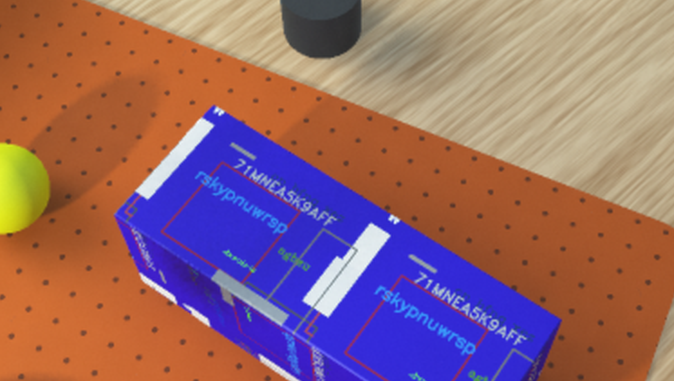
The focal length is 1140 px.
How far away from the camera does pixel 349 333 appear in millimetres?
477

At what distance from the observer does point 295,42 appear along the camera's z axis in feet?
2.066

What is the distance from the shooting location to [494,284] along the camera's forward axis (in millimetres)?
485

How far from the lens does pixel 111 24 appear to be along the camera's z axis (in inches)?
25.44

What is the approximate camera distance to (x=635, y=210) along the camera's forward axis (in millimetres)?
586

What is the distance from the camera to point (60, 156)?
1.992 feet

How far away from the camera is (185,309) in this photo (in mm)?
564

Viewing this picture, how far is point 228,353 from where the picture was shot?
554 millimetres

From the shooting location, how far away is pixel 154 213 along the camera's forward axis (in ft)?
1.657
